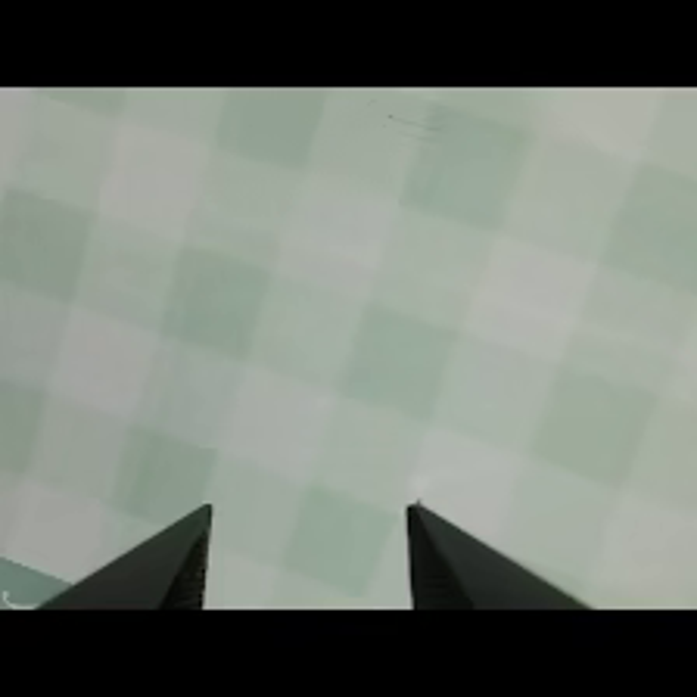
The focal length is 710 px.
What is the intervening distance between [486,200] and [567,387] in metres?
0.080

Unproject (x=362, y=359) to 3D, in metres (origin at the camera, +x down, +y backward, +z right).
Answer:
(-0.011, -0.291, 0.024)

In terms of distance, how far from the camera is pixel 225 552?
30.9 centimetres

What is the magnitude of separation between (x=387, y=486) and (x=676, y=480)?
0.113m

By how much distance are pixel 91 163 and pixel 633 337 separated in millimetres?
228

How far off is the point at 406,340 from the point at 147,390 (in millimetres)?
111

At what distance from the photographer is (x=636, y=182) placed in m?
0.270

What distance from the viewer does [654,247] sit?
271 mm

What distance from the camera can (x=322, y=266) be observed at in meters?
0.288

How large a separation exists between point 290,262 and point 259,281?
0.59 inches

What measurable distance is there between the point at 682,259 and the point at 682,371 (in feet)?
0.140

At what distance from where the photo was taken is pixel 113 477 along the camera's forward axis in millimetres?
312

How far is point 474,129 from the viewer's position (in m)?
0.274

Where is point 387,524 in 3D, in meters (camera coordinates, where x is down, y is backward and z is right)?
(0.057, -0.298, 0.035)

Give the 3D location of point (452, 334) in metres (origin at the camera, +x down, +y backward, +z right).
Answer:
(-0.021, -0.285, 0.060)

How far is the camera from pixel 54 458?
31.4cm

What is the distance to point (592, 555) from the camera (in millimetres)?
289

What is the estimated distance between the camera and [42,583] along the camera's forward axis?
0.324 meters
